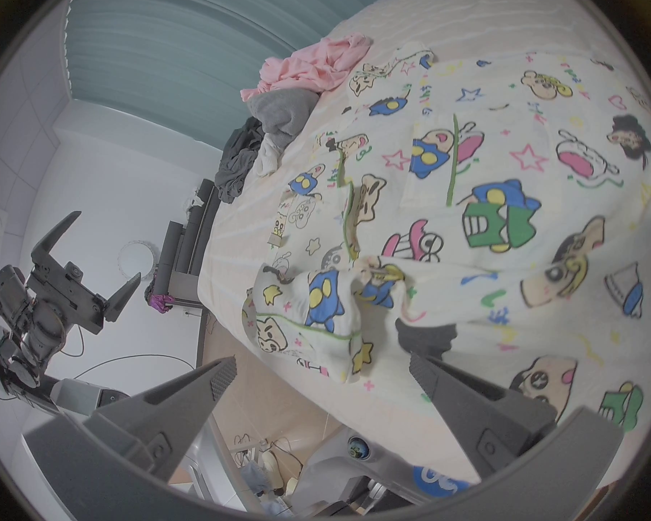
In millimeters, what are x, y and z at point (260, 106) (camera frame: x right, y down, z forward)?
(-134, -326, 314)

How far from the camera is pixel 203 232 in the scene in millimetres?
1968

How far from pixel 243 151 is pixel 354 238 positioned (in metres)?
0.622

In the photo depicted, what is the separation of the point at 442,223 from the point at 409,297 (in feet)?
0.180

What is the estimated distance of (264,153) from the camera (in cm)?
37.3

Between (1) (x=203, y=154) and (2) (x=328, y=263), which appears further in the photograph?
(1) (x=203, y=154)

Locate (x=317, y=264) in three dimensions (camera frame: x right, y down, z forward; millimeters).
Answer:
(-9, 5, 203)

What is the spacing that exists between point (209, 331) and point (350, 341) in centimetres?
256.8

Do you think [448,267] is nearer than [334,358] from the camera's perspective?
Yes

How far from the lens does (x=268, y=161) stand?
0.363m

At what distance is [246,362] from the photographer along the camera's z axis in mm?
1204

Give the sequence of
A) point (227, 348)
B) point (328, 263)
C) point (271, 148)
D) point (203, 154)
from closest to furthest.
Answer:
point (328, 263)
point (271, 148)
point (227, 348)
point (203, 154)

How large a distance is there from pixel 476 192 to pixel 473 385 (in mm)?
115

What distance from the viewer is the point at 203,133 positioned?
1.718m

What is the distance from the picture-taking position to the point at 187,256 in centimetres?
185.5

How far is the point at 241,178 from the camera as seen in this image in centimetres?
59.7

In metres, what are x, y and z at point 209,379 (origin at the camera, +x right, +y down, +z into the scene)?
(-0.049, 0.050, 0.062)

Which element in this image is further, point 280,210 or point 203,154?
point 203,154

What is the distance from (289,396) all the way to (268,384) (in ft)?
0.692

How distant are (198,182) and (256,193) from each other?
2.226 metres

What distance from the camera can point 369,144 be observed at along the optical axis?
6.79 inches

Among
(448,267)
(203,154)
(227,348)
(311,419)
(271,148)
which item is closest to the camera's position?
(448,267)

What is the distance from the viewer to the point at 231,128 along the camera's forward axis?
5.519 feet
